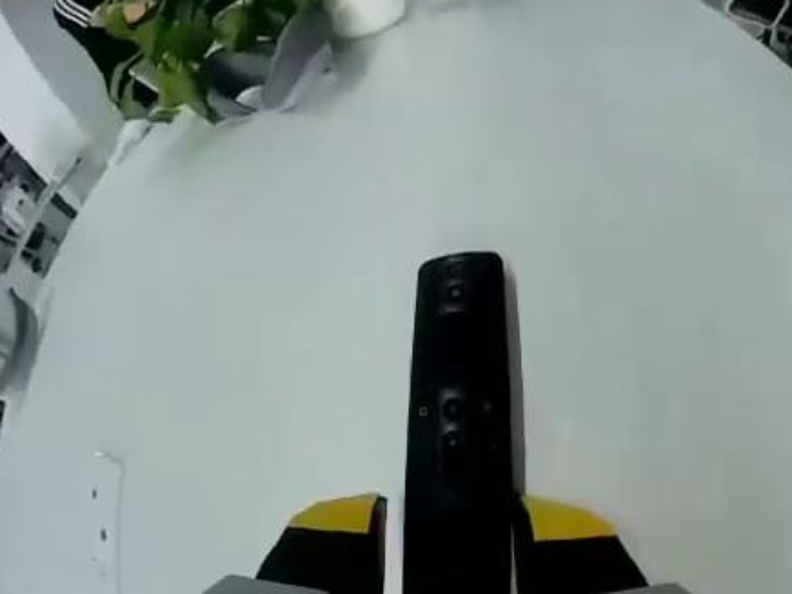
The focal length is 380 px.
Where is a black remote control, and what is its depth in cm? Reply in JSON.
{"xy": [460, 485], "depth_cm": 10.8}
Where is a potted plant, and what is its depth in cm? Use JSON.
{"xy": [189, 22], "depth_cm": 24.7}
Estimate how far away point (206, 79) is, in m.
0.30
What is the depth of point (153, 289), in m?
0.26
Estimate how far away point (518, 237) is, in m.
0.19
